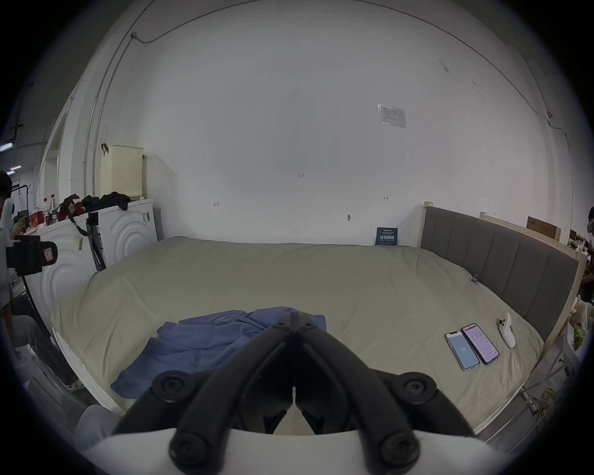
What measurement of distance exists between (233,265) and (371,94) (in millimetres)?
1448

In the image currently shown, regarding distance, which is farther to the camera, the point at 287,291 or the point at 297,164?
the point at 297,164

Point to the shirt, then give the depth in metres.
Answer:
[209, 340], 0.352 metres

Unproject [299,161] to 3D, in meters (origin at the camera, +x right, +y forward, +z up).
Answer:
(0.015, 1.101, 0.506)

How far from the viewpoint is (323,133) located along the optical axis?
1.04 m

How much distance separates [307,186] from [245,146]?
1.716 feet

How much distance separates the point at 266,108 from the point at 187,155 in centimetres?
70.6

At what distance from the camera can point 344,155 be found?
3.509ft

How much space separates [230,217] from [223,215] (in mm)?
61

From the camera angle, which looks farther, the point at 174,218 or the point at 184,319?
the point at 174,218

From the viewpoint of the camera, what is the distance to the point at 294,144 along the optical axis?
42.13 inches

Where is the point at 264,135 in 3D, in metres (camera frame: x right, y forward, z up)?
(-0.224, 1.061, 0.703)

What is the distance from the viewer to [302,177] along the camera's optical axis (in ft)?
3.69

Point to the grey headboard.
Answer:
[497,257]

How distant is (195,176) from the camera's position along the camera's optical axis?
1.16 meters

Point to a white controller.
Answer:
(506, 329)

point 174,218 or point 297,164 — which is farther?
point 174,218

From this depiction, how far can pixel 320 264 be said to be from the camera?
2.743 ft

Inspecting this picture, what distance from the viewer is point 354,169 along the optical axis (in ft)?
3.58

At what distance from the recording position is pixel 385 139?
3.320ft
